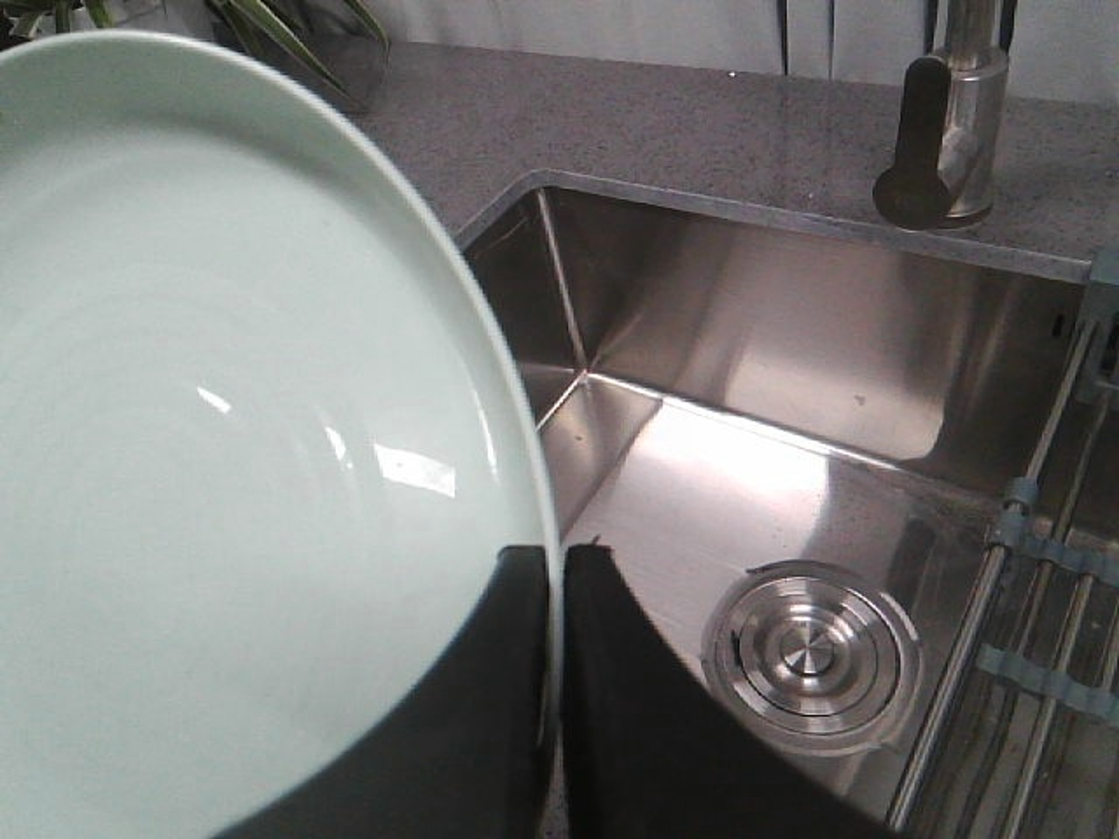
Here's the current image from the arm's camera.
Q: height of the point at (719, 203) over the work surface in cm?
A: roughly 0.0 centimetres
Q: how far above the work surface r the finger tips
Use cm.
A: roughly 23.1 centimetres
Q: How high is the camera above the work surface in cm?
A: roughly 33.5 centimetres
